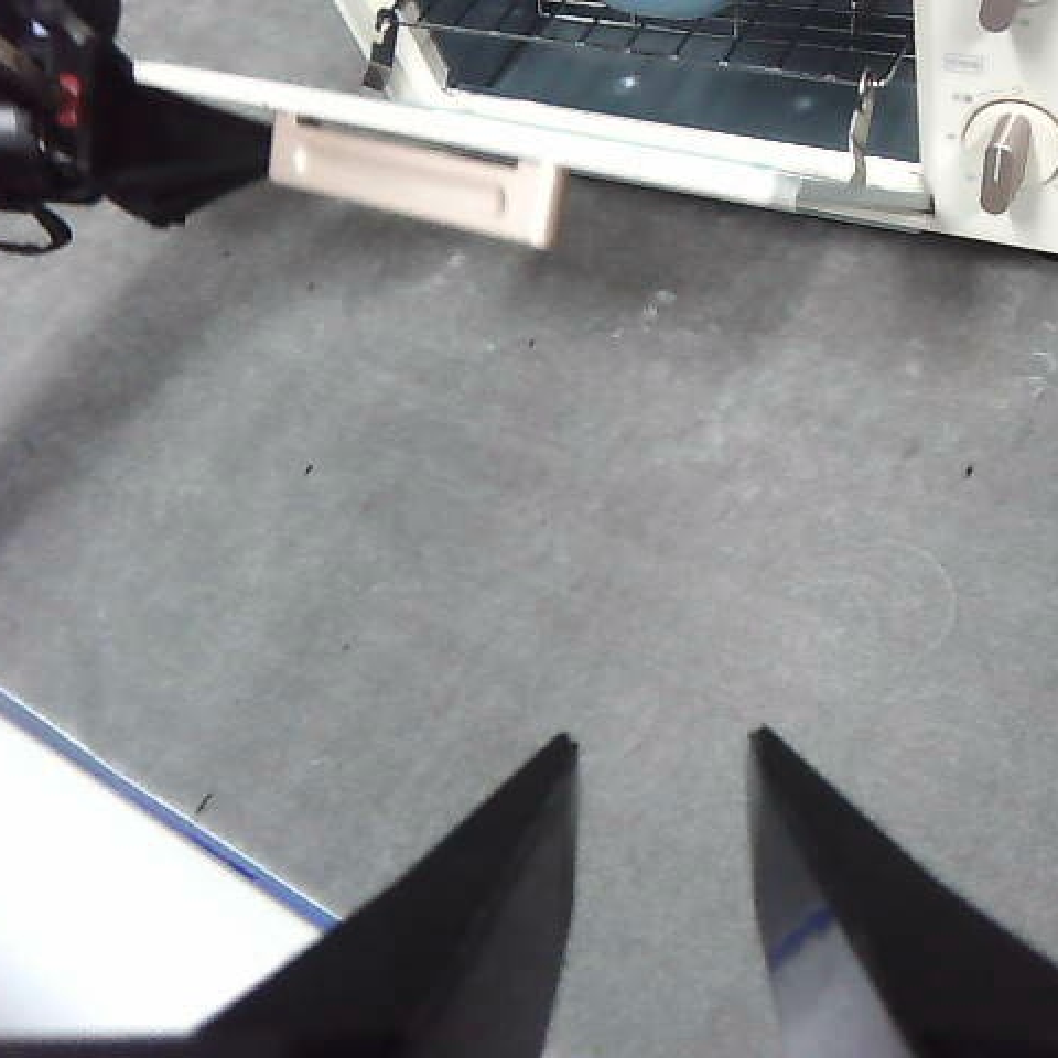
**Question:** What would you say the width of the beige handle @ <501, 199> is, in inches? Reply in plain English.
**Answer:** Somewhere near 1.1 inches.

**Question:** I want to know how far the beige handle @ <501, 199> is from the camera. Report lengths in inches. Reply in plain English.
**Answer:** About 15.3 inches from the camera.

